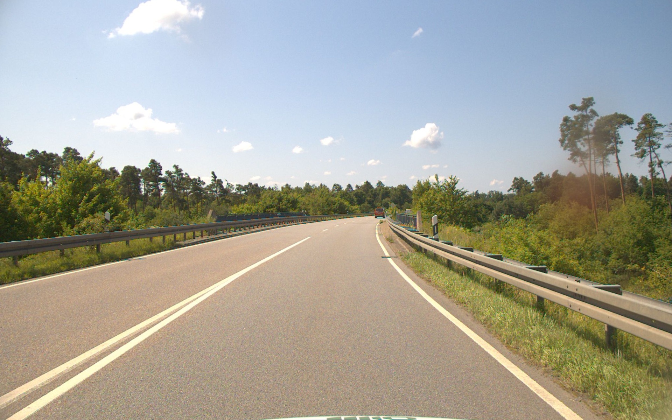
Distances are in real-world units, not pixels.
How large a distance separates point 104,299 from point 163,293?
1019 mm

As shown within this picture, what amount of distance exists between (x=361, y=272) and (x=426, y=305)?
4.67 meters

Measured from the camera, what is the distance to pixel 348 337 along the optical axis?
6.77 m

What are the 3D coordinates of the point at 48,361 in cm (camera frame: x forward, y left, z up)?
(569, 295, -148)

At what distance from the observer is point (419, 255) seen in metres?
17.3

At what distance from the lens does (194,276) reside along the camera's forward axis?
1263 cm

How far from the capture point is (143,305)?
8.94 m

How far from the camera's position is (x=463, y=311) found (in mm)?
8639

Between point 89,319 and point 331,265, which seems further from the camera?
point 331,265

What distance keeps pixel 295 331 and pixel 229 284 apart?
179 inches

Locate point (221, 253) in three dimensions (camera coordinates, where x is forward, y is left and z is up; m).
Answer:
(18.90, 4.02, -1.51)

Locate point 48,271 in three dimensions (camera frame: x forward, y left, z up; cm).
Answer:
(1280, 663, -140)

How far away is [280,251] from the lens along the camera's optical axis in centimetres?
1991

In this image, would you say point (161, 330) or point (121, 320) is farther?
point (121, 320)

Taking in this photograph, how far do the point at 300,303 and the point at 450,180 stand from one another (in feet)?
208

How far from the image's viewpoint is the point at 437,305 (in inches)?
360

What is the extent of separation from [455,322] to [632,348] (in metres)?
2.48

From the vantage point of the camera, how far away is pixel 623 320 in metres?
5.05

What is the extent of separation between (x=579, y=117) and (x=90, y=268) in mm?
77277

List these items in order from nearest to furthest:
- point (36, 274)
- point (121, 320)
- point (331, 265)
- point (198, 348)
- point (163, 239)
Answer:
point (198, 348) → point (121, 320) → point (36, 274) → point (331, 265) → point (163, 239)

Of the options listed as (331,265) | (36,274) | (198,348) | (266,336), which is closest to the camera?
(198,348)

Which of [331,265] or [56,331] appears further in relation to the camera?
[331,265]

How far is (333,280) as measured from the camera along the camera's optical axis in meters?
12.3
